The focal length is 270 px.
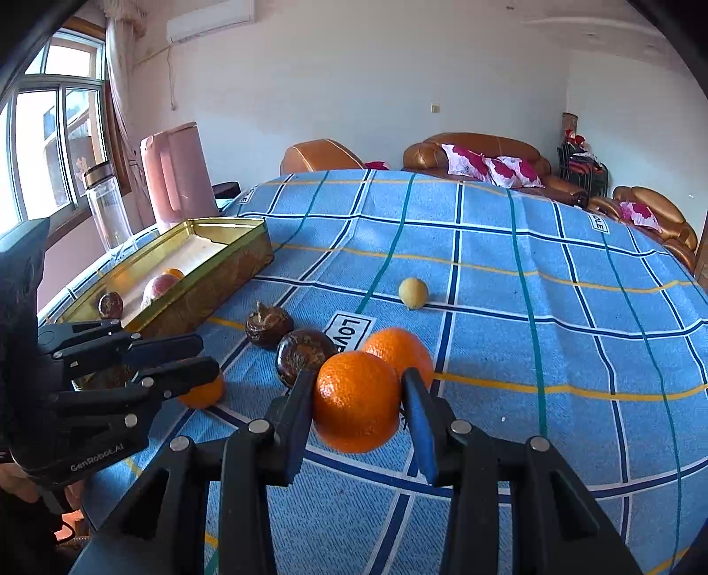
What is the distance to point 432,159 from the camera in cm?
214.9

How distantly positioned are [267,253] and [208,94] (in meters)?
2.44

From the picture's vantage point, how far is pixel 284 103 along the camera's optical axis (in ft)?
6.05

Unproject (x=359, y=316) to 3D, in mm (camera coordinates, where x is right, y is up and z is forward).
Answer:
(2, -11, 233)

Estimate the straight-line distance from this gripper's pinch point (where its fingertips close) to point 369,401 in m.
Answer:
0.03

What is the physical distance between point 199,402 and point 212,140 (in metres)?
2.55

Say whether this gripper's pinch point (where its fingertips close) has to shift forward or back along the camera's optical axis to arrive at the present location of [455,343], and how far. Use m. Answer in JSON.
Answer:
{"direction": "forward", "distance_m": 0.070}

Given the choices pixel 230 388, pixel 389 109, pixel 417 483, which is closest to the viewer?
pixel 417 483

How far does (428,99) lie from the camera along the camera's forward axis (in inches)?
83.35

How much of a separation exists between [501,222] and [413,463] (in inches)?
12.48

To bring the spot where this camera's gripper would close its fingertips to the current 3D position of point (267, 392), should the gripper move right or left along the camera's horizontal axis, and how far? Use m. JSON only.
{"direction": "left", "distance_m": 0.063}

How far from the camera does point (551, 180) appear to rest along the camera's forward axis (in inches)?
91.77

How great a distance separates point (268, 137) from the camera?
2001mm

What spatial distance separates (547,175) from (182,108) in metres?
3.95

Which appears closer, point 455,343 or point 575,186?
point 455,343

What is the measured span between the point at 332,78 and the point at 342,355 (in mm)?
2674

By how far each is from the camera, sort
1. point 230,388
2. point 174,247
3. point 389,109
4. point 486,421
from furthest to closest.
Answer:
point 389,109 → point 174,247 → point 230,388 → point 486,421

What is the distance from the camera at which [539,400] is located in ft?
0.48

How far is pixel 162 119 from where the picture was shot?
149.6cm

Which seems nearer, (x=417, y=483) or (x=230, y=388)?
(x=417, y=483)

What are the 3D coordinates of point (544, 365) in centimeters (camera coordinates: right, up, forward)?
(14.3, -4.7, 16.8)

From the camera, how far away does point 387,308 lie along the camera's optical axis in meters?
0.24

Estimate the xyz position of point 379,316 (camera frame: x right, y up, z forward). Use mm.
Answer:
(19, -11, 232)

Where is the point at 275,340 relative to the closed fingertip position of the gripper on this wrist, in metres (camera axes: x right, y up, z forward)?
(-0.064, 0.008, 0.075)

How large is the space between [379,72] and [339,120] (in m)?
0.65

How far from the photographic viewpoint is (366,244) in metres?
0.34

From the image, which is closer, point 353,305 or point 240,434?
point 240,434
